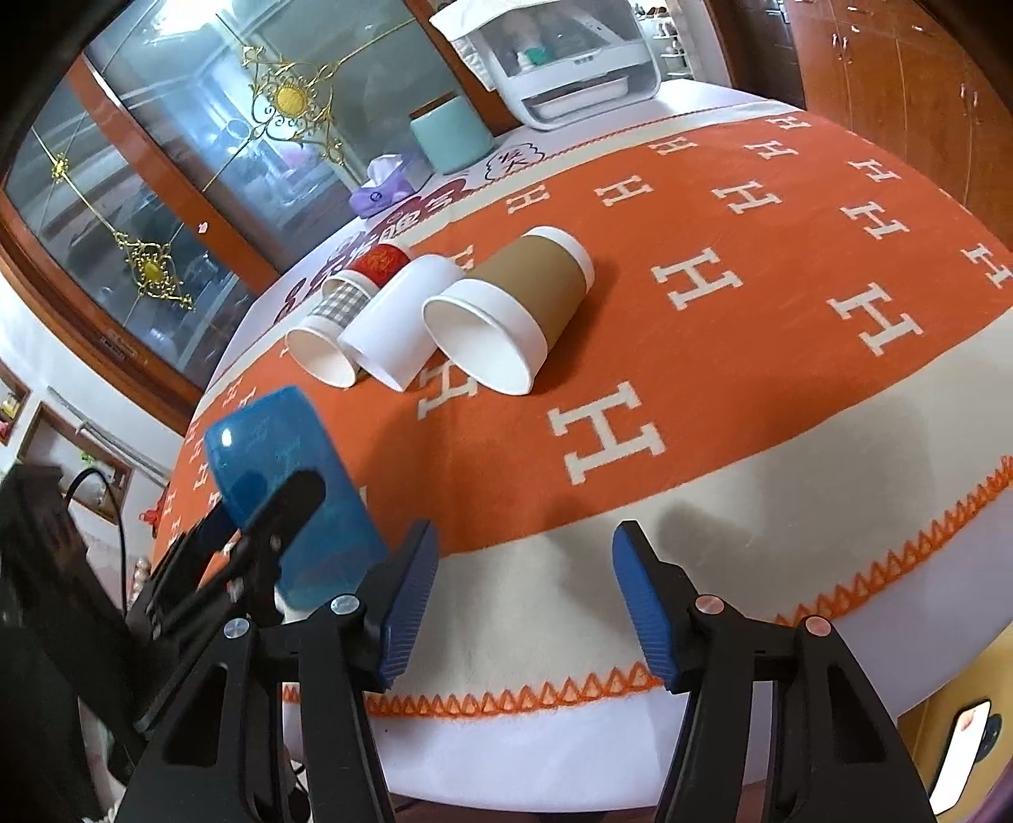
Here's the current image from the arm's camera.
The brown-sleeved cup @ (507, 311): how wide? 57 mm
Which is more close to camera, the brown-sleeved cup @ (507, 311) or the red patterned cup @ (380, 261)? the brown-sleeved cup
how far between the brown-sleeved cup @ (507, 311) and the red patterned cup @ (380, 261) 197 mm
